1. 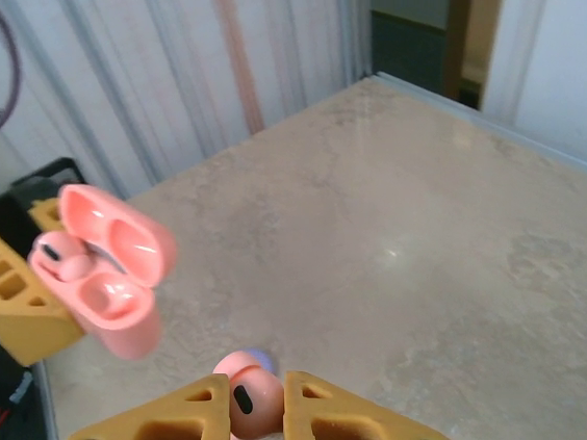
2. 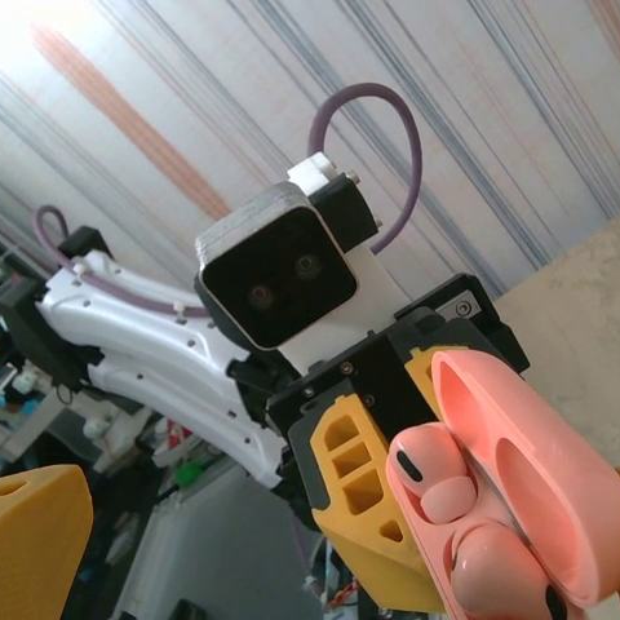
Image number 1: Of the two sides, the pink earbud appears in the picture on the left.
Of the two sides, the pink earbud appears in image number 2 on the right.
